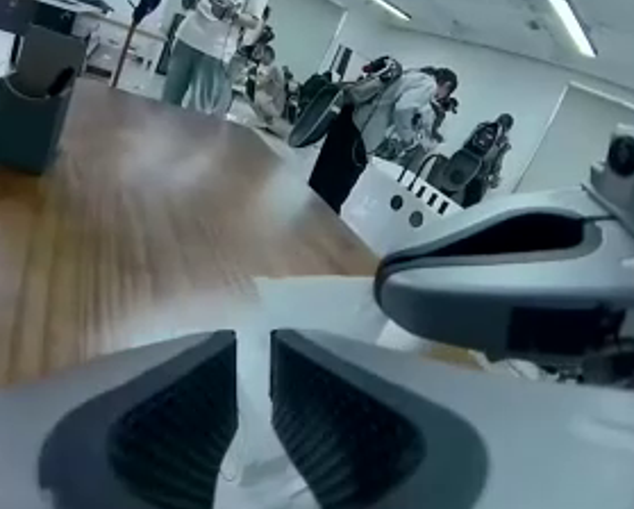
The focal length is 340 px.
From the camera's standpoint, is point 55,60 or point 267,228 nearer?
point 55,60

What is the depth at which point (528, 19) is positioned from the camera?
306.3cm

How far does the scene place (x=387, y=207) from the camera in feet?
7.716

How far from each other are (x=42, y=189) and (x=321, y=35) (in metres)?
5.362

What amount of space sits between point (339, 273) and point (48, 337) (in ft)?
1.231

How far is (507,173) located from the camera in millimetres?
4158

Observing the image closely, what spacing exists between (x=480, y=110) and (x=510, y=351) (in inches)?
197.45

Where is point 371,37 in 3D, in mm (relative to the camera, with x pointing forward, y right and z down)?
(4607, 973, -3226)

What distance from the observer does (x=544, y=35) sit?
3147 millimetres

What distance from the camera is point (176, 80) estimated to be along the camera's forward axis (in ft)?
5.800

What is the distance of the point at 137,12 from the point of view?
1436 mm

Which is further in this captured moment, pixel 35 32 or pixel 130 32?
pixel 130 32

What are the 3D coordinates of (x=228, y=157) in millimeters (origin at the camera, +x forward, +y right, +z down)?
(669, -179, -195)

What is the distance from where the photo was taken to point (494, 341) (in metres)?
0.122

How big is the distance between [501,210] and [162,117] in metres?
0.736

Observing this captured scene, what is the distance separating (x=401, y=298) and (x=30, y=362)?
23.0 cm

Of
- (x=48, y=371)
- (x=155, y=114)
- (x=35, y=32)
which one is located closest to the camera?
(x=48, y=371)

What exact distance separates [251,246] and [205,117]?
0.579 meters

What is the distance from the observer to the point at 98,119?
0.507m

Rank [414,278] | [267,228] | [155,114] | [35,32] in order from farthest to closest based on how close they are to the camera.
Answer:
[155,114]
[267,228]
[35,32]
[414,278]

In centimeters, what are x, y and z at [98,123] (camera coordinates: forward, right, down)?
(49.5, -38.4, -21.7)

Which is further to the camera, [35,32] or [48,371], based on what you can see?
[35,32]

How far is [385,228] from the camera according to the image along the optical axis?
239.7 centimetres
